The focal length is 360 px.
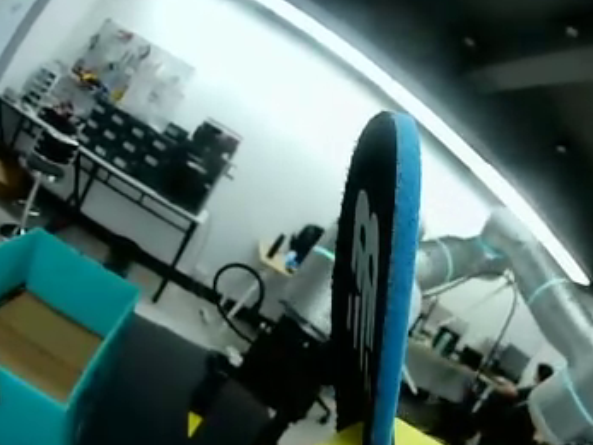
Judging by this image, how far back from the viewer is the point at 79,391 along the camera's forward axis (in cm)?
35.5

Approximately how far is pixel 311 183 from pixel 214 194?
0.86 meters

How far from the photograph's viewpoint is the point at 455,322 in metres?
3.59

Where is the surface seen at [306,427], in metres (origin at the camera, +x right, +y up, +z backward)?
(0.016, -1.320, -2.098)

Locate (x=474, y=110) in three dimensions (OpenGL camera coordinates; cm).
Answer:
(158.6, 111.7, -298.8)

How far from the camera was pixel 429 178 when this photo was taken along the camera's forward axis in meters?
3.38

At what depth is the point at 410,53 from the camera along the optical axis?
2.86m

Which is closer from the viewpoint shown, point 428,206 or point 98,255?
point 98,255

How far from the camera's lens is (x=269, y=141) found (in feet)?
10.15

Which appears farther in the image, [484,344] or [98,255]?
[484,344]

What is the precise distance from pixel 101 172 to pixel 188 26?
57.66 inches

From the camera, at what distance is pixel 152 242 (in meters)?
3.08

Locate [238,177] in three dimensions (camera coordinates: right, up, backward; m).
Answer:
(-0.510, 0.397, -3.099)

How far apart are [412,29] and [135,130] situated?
243.4 cm

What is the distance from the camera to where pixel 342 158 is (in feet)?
10.54

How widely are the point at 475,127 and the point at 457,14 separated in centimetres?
110.8

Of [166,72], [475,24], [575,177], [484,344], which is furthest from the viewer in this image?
[484,344]

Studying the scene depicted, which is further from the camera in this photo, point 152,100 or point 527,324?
point 527,324

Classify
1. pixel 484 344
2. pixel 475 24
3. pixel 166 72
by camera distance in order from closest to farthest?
pixel 475 24 < pixel 166 72 < pixel 484 344

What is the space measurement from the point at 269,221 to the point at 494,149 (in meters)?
2.23

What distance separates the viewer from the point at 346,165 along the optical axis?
3.22m

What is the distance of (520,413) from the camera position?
2.91m

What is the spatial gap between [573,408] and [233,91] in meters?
3.13
